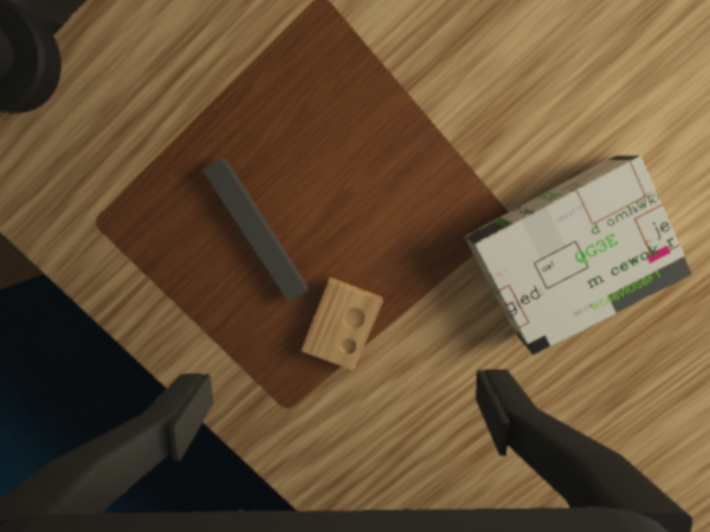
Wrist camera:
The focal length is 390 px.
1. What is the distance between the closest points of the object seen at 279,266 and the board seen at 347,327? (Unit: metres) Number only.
0.015
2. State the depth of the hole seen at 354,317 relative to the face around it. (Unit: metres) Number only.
0.003
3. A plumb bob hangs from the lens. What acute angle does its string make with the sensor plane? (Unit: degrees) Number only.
75
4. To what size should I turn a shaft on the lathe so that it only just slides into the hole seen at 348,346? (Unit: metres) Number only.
0.015
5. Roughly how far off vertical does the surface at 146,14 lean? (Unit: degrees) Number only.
90
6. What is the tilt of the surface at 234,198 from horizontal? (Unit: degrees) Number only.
1
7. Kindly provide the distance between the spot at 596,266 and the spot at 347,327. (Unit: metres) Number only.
0.219
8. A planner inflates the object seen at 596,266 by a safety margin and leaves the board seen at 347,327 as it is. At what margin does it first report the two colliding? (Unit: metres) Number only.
0.093
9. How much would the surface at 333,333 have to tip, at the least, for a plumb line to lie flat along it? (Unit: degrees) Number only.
90
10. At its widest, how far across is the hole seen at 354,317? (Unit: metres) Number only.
0.020
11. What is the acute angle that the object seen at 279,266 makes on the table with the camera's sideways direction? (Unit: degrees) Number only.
59
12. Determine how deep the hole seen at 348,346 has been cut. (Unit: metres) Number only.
0.004
